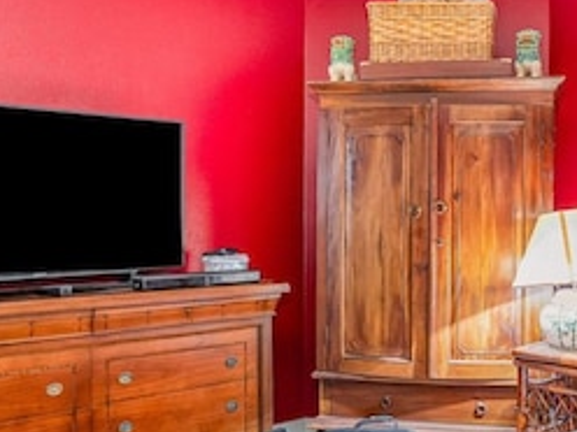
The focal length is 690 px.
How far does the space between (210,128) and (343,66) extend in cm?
73

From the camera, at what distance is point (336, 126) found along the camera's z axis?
330 cm

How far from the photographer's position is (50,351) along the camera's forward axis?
261 cm

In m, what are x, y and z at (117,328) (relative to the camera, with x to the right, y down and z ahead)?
(-0.60, 0.41, 2.71)

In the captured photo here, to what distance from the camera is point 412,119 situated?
316 cm

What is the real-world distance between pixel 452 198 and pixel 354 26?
123cm

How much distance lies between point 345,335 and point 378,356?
0.62 ft

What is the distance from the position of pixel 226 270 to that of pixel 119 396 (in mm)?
641

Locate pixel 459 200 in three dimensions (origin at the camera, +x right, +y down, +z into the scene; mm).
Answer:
(802, -72, 3106)

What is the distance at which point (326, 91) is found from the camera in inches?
130

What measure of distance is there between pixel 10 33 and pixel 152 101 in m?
0.62

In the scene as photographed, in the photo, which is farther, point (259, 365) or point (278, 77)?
point (278, 77)

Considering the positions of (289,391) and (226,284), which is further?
(289,391)

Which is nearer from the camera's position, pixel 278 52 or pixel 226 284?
pixel 226 284

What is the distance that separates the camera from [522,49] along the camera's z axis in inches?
124

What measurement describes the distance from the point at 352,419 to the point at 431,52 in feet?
5.94

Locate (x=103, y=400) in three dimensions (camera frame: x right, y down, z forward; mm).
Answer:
(-639, 672, 2687)

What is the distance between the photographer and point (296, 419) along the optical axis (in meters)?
3.77

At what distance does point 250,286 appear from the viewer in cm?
297

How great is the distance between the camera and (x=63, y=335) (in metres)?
2.63

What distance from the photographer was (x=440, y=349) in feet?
10.1
